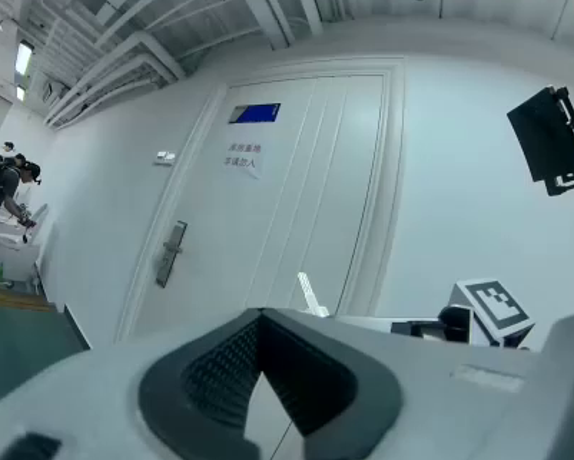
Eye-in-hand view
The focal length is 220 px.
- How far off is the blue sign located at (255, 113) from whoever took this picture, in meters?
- 0.984 m.
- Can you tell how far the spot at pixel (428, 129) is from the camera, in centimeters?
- 69.8 cm.
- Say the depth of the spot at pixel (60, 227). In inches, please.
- 61.2 in.
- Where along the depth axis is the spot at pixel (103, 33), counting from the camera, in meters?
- 0.886 m.
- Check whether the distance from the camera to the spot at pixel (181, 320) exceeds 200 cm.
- No.
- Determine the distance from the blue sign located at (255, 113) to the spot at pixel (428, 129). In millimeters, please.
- 775 mm.
